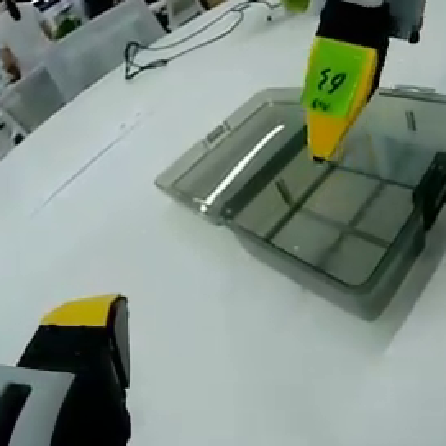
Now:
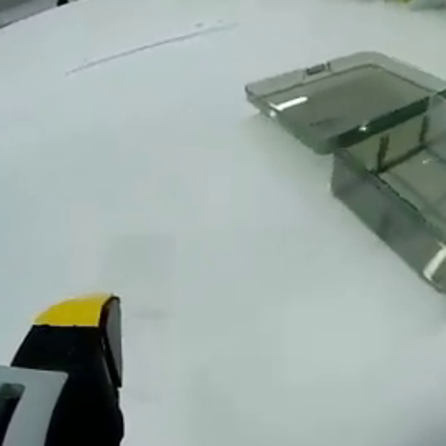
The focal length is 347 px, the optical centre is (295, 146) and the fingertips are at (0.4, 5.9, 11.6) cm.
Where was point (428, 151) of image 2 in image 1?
[340, 168]
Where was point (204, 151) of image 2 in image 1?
[140, 255]
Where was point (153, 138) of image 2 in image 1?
[101, 256]
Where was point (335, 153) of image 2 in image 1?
[225, 223]
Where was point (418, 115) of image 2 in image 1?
[306, 143]
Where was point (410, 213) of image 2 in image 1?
[315, 254]
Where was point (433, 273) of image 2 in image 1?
[358, 303]
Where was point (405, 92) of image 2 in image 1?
[295, 120]
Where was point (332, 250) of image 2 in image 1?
[259, 312]
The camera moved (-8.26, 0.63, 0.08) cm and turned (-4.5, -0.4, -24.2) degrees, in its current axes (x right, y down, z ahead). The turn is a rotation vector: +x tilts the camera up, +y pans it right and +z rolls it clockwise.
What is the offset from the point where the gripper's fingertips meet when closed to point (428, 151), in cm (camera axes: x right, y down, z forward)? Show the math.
Same point in image 1: (340, 168)
Lens distortion: too large to triangulate
Estimated depth ≈ 28.4 cm
Right of the camera ≈ 11.5 cm
Down from the camera ≈ 0.5 cm
Offset = (right, down, depth) - fingertips = (11.5, 0.5, 28.4) - (0.4, 5.9, 11.6) = (11.1, -5.4, 16.8) cm
Between the fingers? no
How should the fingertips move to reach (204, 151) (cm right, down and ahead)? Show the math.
Same point in image 1: (140, 255)
Lens distortion: too large to triangulate
Estimated depth ≈ 28.1 cm
Right of the camera ≈ -7.6 cm
Down from the camera ≈ 0.4 cm
Offset = (right, down, depth) - fingertips = (-7.6, 0.4, 28.1) - (0.4, 5.9, 11.6) = (-8.0, -5.5, 16.5) cm
Between the fingers? no
